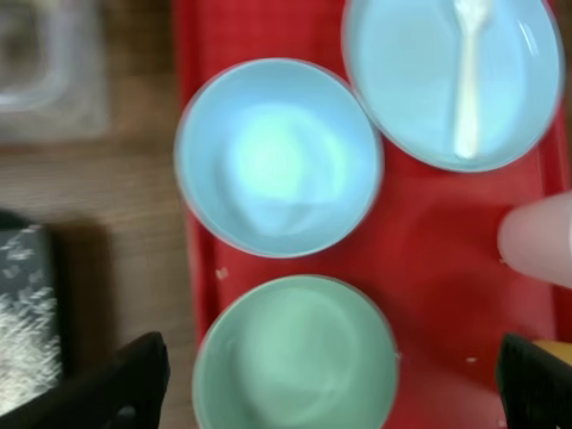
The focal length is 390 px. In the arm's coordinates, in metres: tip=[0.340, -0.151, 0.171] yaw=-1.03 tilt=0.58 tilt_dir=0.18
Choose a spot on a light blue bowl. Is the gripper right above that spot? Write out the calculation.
Light blue bowl: pixel (280, 149)
Where the gripper would land: (277, 289)
Error right in the picture ~ 0.002 m
Error up in the picture ~ 0.095 m
Picture right, in the arm's axes = (cos(yaw), sin(yaw)) = (cos(-1.03), sin(-1.03)) = (0.515, -0.857)
Picture up, in the arm's axes = (-sin(yaw), cos(yaw)) = (0.857, 0.515)
Move = error right * picture right + error up * picture up = 0.002 * (0.515, -0.857) + 0.095 * (0.857, 0.515) = (0.082, 0.047) m
Goal = tip + move = (0.340, -0.151) + (0.082, 0.047) = (0.422, -0.104) m
Length of the move = sqrt(0.082**2 + 0.047**2) = 0.095 m
Lined up (within 0.02 m)? 0.095 >= 0.02, so no
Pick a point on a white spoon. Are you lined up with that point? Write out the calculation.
White spoon: pixel (471, 18)
Where the gripper would land: (277, 289)
Error right in the picture ~ 0.150 m
Error up in the picture ~ 0.212 m
Picture right, in the arm's axes = (cos(yaw), sin(yaw)) = (cos(-1.03), sin(-1.03)) = (0.515, -0.857)
Picture up, in the arm's axes = (-sin(yaw), cos(yaw)) = (0.857, 0.515)
Move = error right * picture right + error up * picture up = 0.150 * (0.515, -0.857) + 0.212 * (0.857, 0.515) = (0.259, -0.019) m
Goal = tip + move = (0.340, -0.151) + (0.259, -0.019) = (0.599, -0.170) m
Length of the move = sqrt(0.259**2 + (-0.019)**2) = 0.260 m
Lined up (within 0.02 m)? 0.260 >= 0.02, so no
